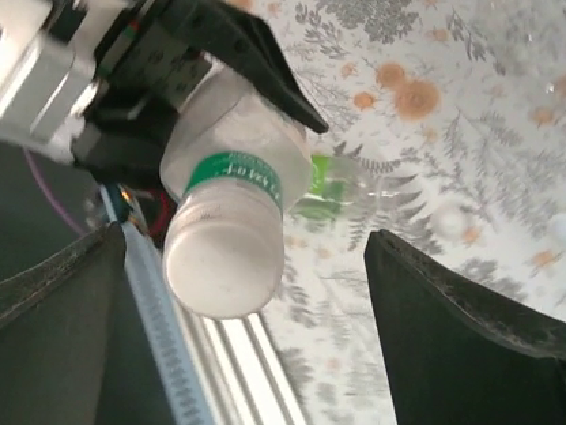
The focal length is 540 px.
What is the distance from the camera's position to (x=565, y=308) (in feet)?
1.537

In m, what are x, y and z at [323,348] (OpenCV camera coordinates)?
(0.038, 0.131, 0.537)

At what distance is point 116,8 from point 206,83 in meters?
0.064

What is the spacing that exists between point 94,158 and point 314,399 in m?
0.359

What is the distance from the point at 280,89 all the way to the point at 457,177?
0.302 m

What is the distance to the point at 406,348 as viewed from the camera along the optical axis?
0.377 feet

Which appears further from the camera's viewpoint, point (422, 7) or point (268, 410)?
point (422, 7)

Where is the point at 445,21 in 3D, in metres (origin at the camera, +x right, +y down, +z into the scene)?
(0.176, -0.207, 0.575)

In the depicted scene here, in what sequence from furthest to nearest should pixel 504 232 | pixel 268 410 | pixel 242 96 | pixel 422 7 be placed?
pixel 422 7, pixel 268 410, pixel 504 232, pixel 242 96

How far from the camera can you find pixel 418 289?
4.15 inches

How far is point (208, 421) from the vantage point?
22.13 inches

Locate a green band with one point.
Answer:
(237,173)

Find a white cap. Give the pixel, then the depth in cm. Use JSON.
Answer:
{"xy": [222, 255], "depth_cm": 17.0}

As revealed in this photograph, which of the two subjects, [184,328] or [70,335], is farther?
[184,328]

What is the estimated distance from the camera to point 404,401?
11.8cm

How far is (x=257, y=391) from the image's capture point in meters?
0.551

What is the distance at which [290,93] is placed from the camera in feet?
0.952

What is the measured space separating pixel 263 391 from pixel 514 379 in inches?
19.96

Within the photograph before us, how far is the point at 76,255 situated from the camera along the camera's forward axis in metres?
0.115
